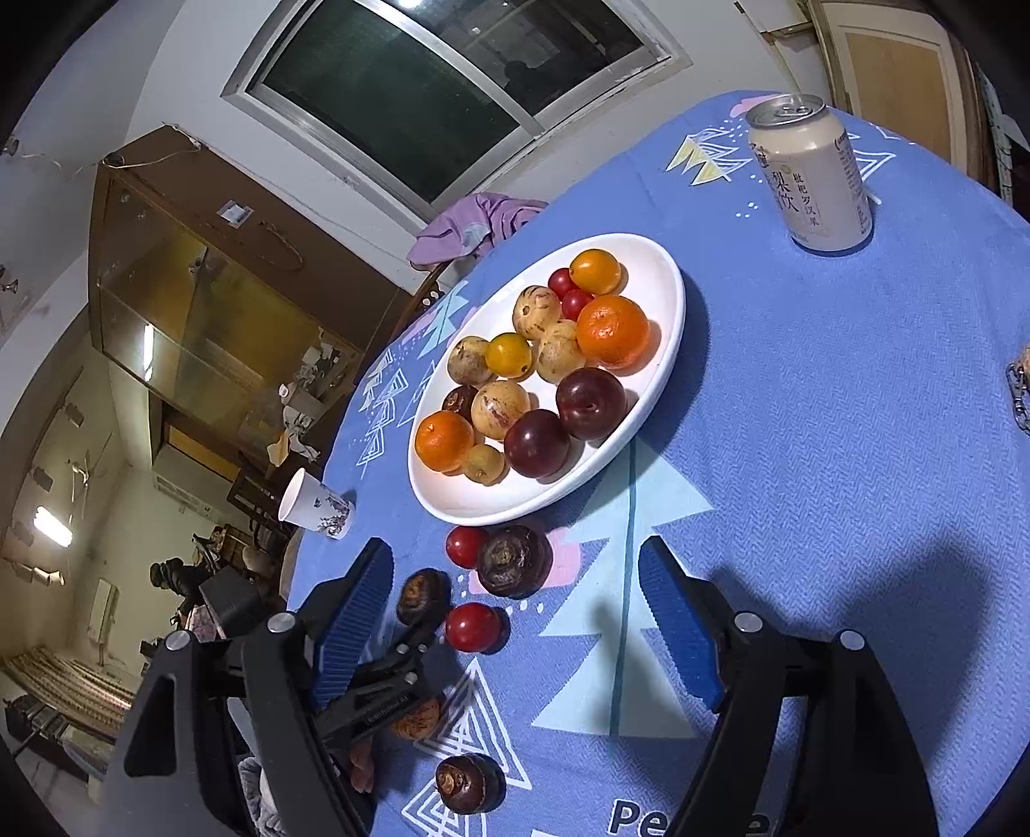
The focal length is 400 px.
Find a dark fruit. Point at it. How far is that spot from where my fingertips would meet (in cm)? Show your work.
Where the fingertips would meet: pixel (521, 548), depth ~ 12.9 cm
Dark fruit: pixel (591, 396), depth ~ 20.2 cm
Forward = object depth - fingertip depth = 20.2 - 12.9 = 7.3 cm
Right of the fingertips ~ 3.7 cm
Down from the fingertips ~ -5.8 cm
Total distance = sqrt(forward**2 + right**2 + down**2) = sqrt(7.3**2 + 3.7**2 + (-5.8)**2) = 10.0 cm
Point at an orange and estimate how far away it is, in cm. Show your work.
Location: (445, 437)
Edges: (427, 466), (458, 415)
Span in the image = sqrt((458 - 427)**2 + (466 - 415)**2) = 60 px
True span ~ 4.6 cm
Depth = focal length * true span / span in the image = 400 * 4.6 / 60 = 30.7 cm
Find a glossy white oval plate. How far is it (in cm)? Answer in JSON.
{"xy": [459, 501], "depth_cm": 27.8}
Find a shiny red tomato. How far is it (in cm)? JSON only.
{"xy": [474, 626], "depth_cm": 20.7}
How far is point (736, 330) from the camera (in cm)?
20.3
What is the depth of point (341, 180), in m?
1.11
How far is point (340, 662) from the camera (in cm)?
7.5
